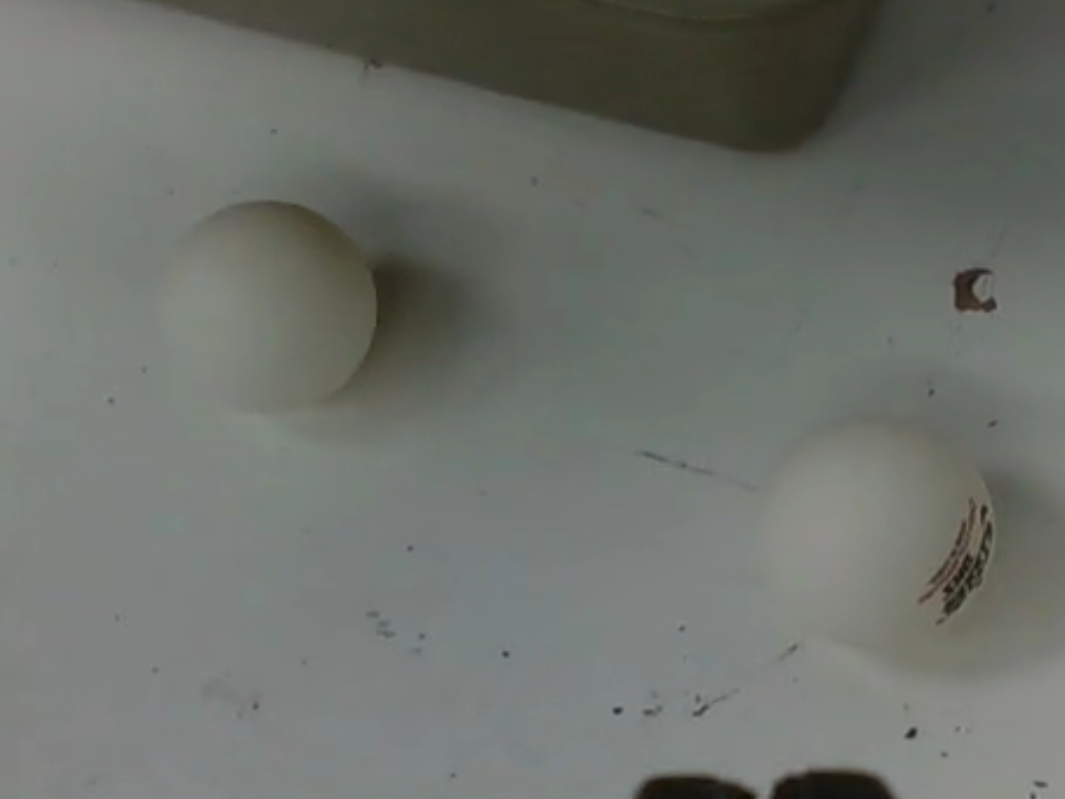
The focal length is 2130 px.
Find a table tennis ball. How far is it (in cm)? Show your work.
Position in the image: (269, 290)
Edges: (193, 229), (346, 382)
Span in the image = sqrt((346 - 193)^2 + (382 - 229)^2) = 216 px
Actual span ≈ 3.9 cm
Depth = focal length * actual span / span in the image = 2130 * 3.9 / 216 = 38.5 cm
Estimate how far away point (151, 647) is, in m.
0.391
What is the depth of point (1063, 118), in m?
0.418
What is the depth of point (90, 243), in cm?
43.7
